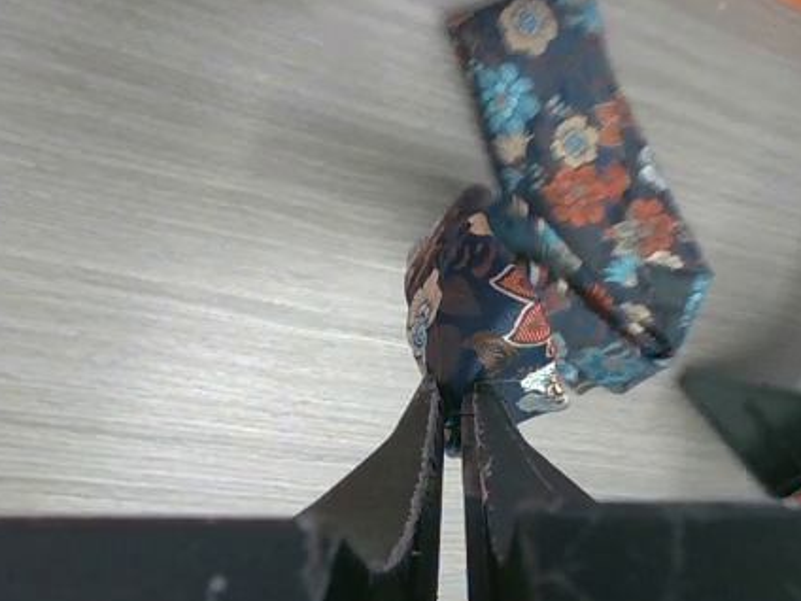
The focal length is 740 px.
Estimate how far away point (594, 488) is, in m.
0.428
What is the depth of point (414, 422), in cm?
11.6
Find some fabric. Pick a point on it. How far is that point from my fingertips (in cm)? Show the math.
Where the fingertips would meet: at (459, 392), depth ≈ 14.9 cm
Fabric: at (607, 250), depth ≈ 37.0 cm
Ahead = object depth − fingertip depth = 37.0 − 14.9 = 22.1 cm
Right of the fingertips ≈ 6.9 cm
Down from the fingertips ≈ -4.3 cm
Straight-line distance = √(ahead² + right² + down²) = √(22.1² + 6.9² + (-4.3)²) = 23.5 cm
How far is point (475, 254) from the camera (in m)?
0.161
